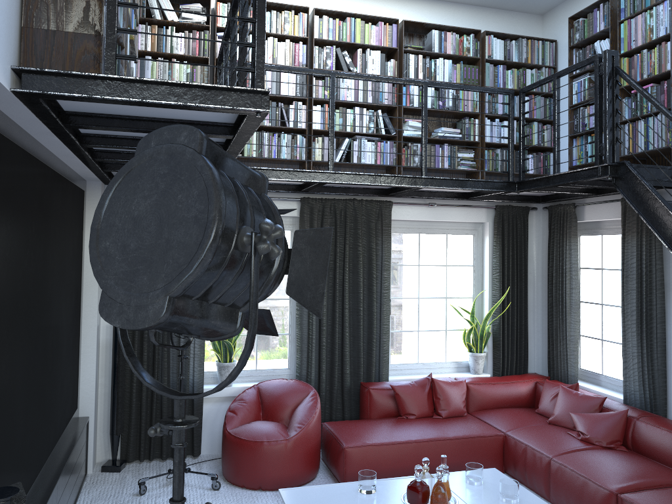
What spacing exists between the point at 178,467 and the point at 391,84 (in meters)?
5.00

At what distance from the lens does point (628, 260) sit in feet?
16.5

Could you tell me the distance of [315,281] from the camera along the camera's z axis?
1.30 metres

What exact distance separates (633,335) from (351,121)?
3.12 meters

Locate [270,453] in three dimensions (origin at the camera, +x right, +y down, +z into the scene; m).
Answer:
(-0.51, 1.74, 4.50)

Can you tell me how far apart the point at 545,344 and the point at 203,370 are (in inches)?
142

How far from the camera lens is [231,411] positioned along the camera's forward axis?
494 centimetres

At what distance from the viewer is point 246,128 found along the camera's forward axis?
8.84 feet

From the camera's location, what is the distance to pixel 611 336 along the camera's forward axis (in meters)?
5.53

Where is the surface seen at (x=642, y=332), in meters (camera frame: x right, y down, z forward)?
(2.56, 0.86, 4.85)

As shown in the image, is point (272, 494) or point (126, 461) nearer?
point (272, 494)

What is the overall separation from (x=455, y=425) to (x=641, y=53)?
11.4ft

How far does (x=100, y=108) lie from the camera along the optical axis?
267cm

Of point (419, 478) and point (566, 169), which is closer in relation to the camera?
point (419, 478)

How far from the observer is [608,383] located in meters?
5.54

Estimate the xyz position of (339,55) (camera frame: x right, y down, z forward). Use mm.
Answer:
(34, -1647, 5530)

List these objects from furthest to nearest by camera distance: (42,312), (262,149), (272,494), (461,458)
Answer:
(262,149), (461,458), (272,494), (42,312)

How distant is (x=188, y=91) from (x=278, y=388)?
3433 millimetres

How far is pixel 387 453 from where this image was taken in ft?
15.2

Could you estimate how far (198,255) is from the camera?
96 cm

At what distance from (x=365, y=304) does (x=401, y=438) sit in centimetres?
138

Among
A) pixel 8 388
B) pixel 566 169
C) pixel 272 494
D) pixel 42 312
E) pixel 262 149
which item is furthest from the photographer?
pixel 566 169
